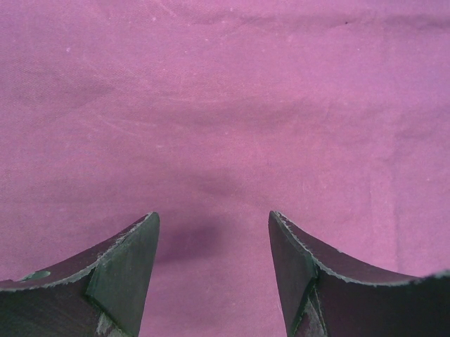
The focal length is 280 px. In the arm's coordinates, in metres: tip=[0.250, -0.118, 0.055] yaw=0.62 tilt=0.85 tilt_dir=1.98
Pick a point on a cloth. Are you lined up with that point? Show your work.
Cloth: pixel (209, 115)
Where the gripper would land, going straight down: (202, 205)
Error right in the image ≈ 0.005 m
Error up in the image ≈ 0.062 m
Image right, in the arm's axes = (cos(yaw), sin(yaw)) = (cos(0.62), sin(0.62)) = (0.814, 0.581)
Image up, in the arm's axes = (-sin(yaw), cos(yaw)) = (-0.581, 0.814)
Move = error right * image right + error up * image up = 0.005 * (0.814, 0.581) + 0.062 * (-0.581, 0.814) = (-0.032, 0.053) m
Goal = tip + move = (0.250, -0.118) + (-0.032, 0.053) = (0.218, -0.065) m
Length of the move = sqrt((-0.032)^2 + 0.053^2) = 0.062 m
Lined up (within 0.02 m)? 0.062 >= 0.02, so no
